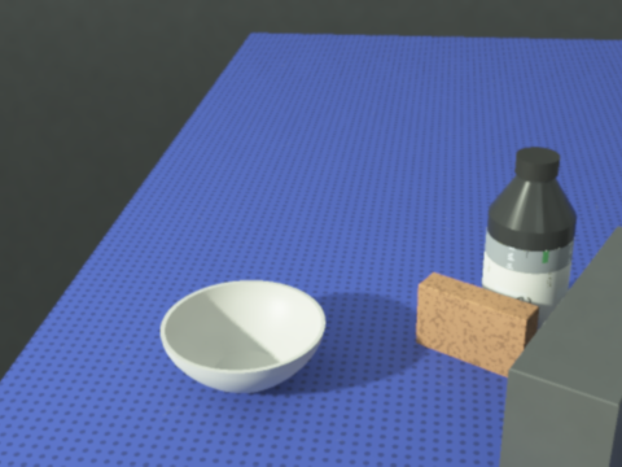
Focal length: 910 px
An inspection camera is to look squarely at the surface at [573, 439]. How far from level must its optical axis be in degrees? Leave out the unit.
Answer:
0
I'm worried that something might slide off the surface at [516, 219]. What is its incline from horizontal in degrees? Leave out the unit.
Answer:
58
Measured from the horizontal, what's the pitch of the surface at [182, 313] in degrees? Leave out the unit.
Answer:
70
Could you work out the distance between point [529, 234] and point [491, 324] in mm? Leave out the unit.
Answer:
68
